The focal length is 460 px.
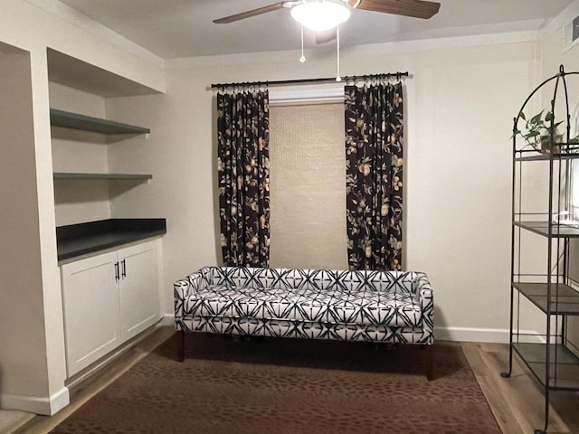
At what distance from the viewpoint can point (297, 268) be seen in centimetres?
411

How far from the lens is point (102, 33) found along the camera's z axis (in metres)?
3.29

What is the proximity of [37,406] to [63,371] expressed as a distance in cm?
23

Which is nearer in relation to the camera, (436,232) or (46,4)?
(46,4)

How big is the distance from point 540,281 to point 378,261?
4.10 feet

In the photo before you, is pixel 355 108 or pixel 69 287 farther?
pixel 355 108

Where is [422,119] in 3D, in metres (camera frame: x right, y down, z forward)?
(1.09, -0.80, 3.78)

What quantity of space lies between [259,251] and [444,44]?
2.28m

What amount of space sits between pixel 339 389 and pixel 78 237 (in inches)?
97.1

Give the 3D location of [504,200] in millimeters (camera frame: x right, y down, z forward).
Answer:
(1725, -134, 3703)

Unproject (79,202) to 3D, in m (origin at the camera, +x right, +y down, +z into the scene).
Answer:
(-1.82, -0.13, 3.98)

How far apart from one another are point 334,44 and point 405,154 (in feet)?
3.55

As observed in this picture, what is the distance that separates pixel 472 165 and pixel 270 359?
222 cm

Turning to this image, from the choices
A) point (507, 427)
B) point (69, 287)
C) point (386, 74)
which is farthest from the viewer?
point (386, 74)

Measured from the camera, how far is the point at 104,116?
4.33 metres

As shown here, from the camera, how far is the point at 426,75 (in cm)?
375

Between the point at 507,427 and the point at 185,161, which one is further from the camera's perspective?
the point at 185,161

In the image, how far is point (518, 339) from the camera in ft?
12.1

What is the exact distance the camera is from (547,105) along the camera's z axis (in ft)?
11.3

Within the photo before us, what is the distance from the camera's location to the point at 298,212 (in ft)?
13.3

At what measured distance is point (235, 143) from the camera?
13.0 feet

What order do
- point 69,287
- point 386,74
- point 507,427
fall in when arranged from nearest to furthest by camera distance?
point 507,427
point 69,287
point 386,74

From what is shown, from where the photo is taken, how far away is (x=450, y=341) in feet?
12.7
